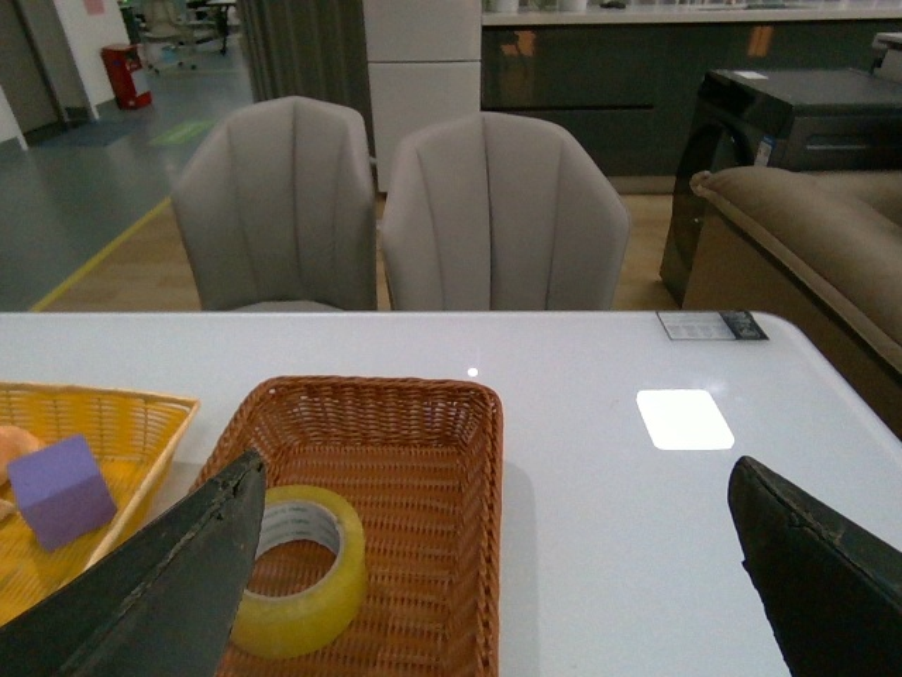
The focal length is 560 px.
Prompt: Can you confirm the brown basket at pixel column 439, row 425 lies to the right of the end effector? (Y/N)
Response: N.

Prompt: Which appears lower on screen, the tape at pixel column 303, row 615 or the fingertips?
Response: The tape at pixel column 303, row 615.

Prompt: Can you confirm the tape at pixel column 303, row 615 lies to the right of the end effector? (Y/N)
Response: N.

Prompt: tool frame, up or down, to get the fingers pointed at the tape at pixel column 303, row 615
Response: Down.

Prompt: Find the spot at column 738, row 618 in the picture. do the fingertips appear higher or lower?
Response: Higher.

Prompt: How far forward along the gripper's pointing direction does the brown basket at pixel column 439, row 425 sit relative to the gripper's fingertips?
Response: Roughly 35.8 centimetres.

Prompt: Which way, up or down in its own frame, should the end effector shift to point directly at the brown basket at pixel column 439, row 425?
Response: Down.

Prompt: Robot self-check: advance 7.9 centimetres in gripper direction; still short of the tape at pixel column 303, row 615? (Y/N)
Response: Y.

